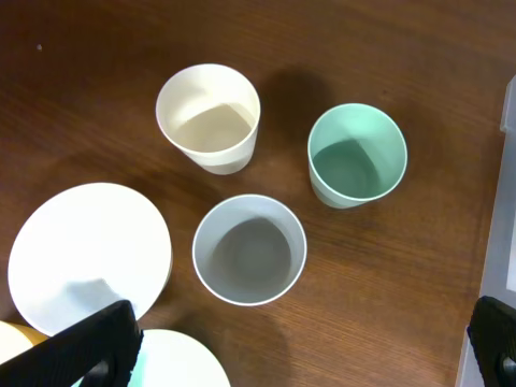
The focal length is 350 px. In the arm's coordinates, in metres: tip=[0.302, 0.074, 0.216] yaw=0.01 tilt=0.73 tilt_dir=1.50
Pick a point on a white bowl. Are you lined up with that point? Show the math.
White bowl: pixel (90, 251)
Spot straight below the gripper: (290, 300)
Gap right in the picture ≈ -0.180 m
Gap up in the picture ≈ 0.041 m
Picture right, in the arm's axes = (cos(yaw), sin(yaw)) = (cos(0.01), sin(0.01)) = (1.000, 0.010)
Picture up, in the arm's axes = (-sin(yaw), cos(yaw)) = (-0.010, 1.000)
Move = gap right · picture right + gap up · picture up = -0.180 · (1.000, 0.010) + 0.041 · (-0.010, 1.000) = (-0.180, 0.039) m
Goal = tip + move = (0.302, 0.074) + (-0.180, 0.039) = (0.122, 0.113) m
Distance to move = √((-0.180)² + 0.039²) = 0.184 m
Lined up (within 0.02 m)? 0.184 ≥ 0.02, so no
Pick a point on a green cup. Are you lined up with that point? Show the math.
Green cup: pixel (356, 143)
Spot straight below the gripper: (290, 300)
Gap right in the picture ≈ 0.058 m
Gap up in the picture ≈ 0.141 m
Picture right, in the arm's axes = (cos(yaw), sin(yaw)) = (cos(0.01), sin(0.01)) = (1.000, 0.010)
Picture up, in the arm's axes = (-sin(yaw), cos(yaw)) = (-0.010, 1.000)
Move = gap right · picture right + gap up · picture up = 0.058 · (1.000, 0.010) + 0.141 · (-0.010, 1.000) = (0.057, 0.142) m
Goal = tip + move = (0.302, 0.074) + (0.057, 0.142) = (0.359, 0.216) m
Distance to move = √(0.057² + 0.142²) = 0.153 m
Lined up (within 0.02 m)? 0.153 ≥ 0.02, so no
